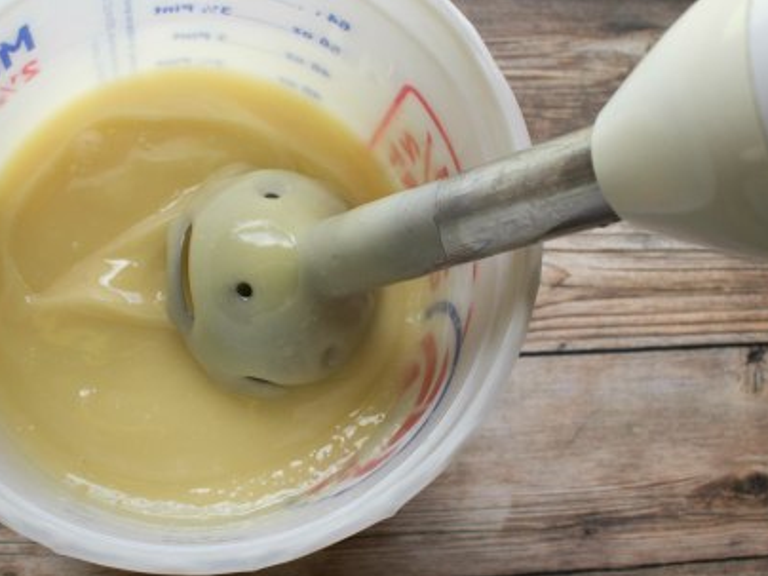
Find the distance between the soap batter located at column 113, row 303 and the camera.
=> 545 mm
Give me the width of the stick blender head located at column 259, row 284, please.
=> 64 mm
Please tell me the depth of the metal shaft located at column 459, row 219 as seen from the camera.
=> 455 mm
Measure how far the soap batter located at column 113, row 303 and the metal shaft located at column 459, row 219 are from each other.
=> 139 mm
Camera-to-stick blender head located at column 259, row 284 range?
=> 508 mm
